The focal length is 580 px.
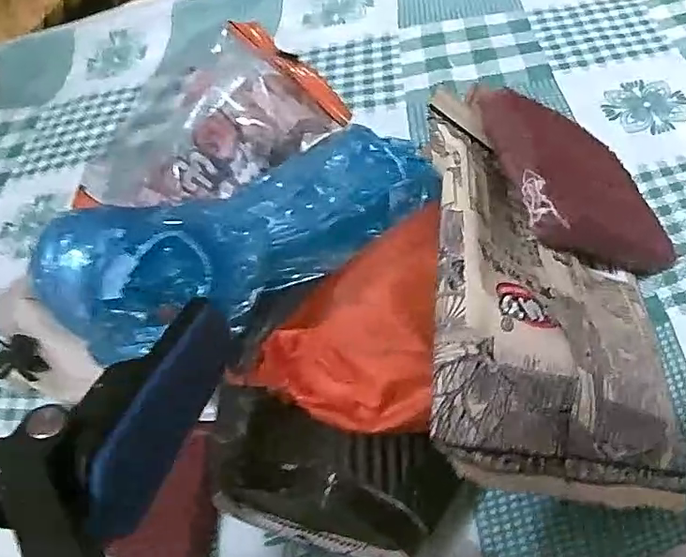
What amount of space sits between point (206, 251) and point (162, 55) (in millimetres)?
251

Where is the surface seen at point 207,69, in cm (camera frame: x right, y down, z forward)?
(-5.6, -7.9, 21.6)

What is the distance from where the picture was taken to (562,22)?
0.976ft

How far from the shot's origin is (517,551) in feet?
0.49

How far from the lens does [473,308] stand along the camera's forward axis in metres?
0.13

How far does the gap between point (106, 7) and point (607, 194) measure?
0.77 meters

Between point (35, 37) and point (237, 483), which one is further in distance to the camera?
point (35, 37)

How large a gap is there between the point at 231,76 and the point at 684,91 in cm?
21.9

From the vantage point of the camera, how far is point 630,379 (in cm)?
13.9

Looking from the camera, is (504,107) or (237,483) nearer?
(237,483)

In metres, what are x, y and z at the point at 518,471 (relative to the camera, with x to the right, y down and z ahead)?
(0.034, 0.042, 0.113)

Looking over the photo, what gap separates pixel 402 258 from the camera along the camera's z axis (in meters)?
0.15

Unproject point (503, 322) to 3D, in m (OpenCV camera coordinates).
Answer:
(0.035, 0.010, 0.127)

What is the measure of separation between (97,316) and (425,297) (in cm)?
8.7

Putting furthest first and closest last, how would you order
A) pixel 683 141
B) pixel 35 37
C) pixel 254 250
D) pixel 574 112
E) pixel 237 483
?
1. pixel 35 37
2. pixel 574 112
3. pixel 683 141
4. pixel 254 250
5. pixel 237 483

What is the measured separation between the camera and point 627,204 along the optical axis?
17.8cm

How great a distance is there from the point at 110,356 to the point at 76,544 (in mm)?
99

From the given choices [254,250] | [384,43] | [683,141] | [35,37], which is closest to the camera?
[254,250]

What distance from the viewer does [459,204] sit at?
142mm

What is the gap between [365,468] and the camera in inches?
4.99

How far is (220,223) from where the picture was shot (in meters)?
0.16

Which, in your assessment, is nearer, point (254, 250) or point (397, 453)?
point (397, 453)
